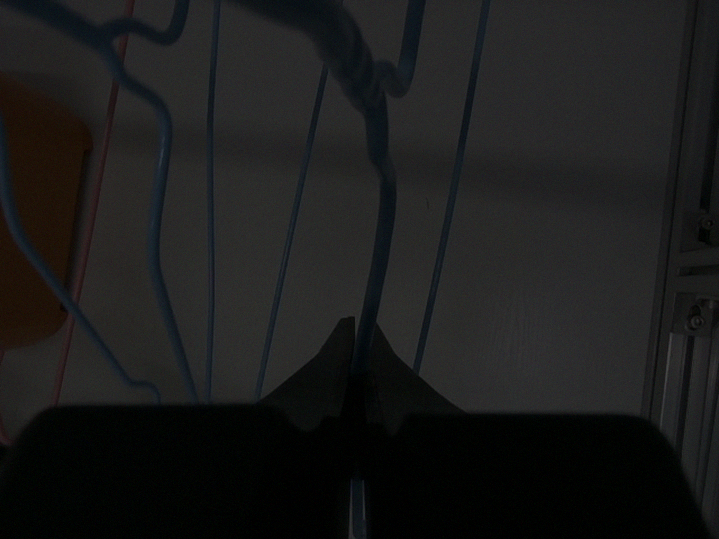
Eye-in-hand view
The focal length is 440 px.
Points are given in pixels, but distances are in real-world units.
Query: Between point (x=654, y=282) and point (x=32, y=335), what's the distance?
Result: approx. 76.4 centimetres
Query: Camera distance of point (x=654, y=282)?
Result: approx. 46.2 centimetres
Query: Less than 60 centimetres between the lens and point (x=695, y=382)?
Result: yes
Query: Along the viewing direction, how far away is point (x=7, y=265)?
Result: approx. 51.5 centimetres
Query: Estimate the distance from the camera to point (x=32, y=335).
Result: approx. 57.8 centimetres
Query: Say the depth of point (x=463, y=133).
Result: approx. 51.2 centimetres
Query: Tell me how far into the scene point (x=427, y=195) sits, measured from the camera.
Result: approx. 52.0 centimetres
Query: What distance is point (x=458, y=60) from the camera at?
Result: approx. 51.7 centimetres
